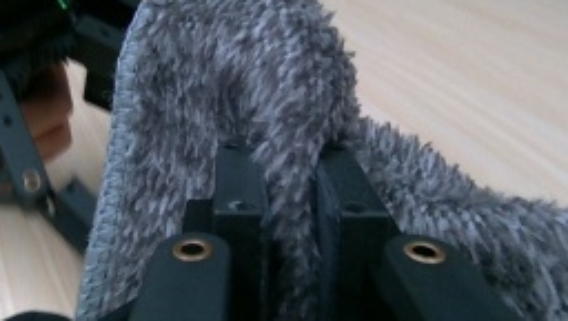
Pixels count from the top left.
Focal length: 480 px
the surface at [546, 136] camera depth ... 33.2 centimetres
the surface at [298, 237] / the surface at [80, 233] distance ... 9.8 centimetres
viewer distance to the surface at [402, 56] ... 40.0 centimetres
